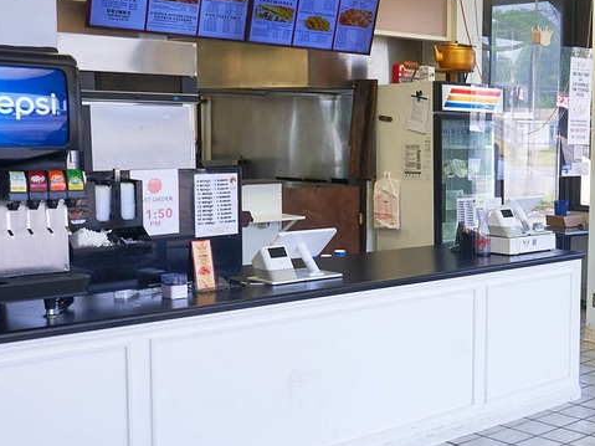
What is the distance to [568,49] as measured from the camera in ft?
27.7

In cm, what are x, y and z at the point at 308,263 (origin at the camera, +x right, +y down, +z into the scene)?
(5, 19, 423)

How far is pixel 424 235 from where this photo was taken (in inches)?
277

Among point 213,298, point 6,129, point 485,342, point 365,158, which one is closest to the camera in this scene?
point 6,129

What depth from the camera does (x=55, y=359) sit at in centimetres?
324

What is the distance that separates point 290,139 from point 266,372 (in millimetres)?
4261

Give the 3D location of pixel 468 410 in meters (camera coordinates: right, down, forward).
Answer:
(0.90, 0.98, 4.62)

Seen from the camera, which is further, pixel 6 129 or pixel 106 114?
pixel 106 114

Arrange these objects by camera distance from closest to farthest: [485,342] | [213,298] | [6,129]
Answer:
1. [6,129]
2. [213,298]
3. [485,342]

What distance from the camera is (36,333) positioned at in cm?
315

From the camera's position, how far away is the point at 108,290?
12.5 feet

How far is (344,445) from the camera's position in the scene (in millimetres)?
4097

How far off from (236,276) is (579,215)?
464cm

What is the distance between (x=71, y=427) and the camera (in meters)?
3.29

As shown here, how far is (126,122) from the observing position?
12.7 ft

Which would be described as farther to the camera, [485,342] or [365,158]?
[365,158]

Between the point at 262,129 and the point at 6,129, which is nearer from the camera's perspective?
the point at 6,129

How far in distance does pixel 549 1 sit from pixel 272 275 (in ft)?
18.7

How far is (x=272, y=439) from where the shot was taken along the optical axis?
12.6 ft

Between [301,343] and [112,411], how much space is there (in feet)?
2.96

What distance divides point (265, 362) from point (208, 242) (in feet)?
1.97

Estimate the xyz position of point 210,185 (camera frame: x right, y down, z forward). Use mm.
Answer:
(-395, -170, 4106)

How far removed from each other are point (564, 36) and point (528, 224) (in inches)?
164
